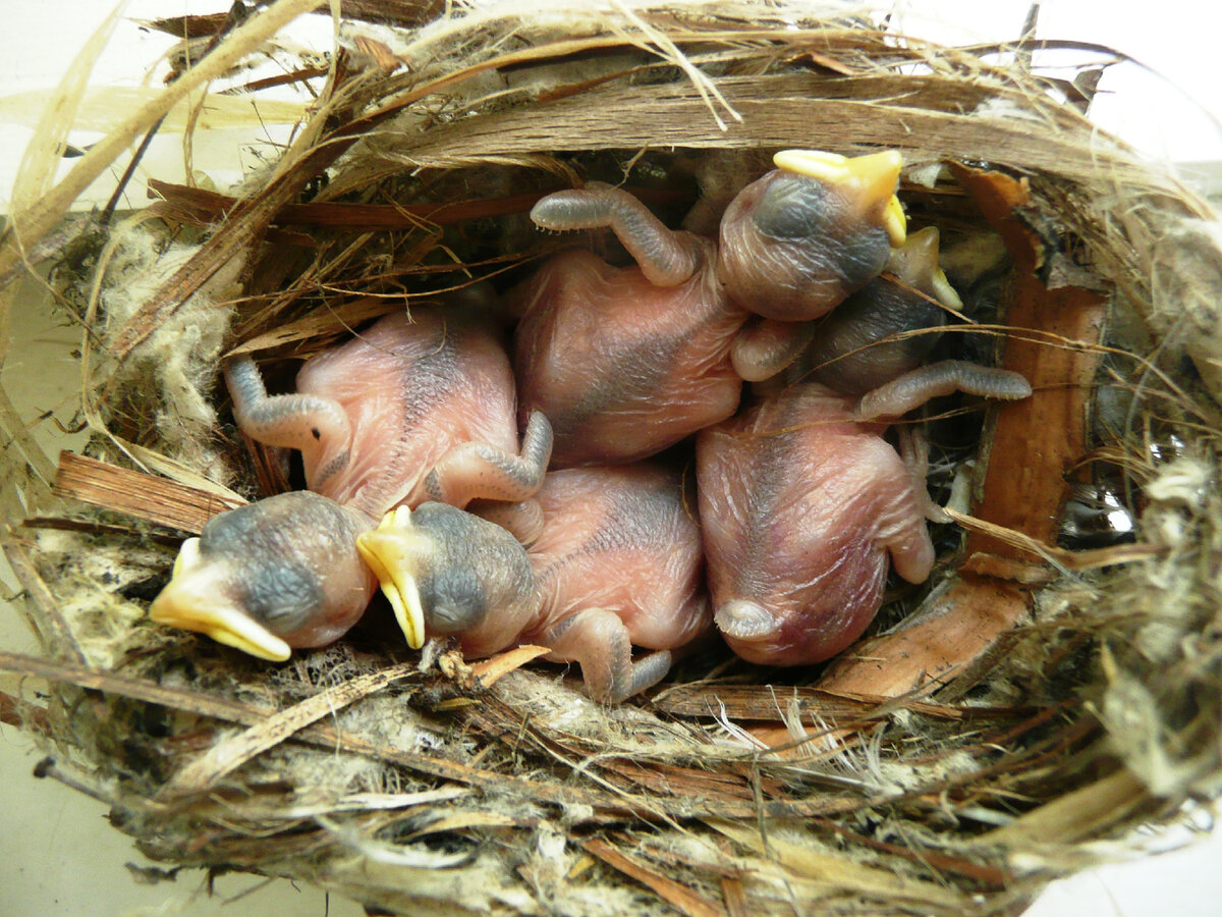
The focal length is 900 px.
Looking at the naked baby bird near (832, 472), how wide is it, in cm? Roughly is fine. 2 centimeters
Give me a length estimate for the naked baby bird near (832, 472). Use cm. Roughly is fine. 4 centimeters
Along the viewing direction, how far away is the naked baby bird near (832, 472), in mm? 69 millimeters
